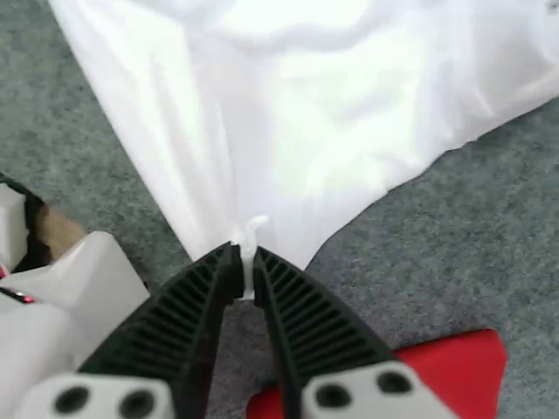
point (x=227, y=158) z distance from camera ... 151 millimeters
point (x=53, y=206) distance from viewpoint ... 156 millimeters
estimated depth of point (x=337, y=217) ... 169 millimeters
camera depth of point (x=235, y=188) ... 155 millimeters
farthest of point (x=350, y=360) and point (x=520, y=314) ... point (x=520, y=314)
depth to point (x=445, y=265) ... 193 millimeters
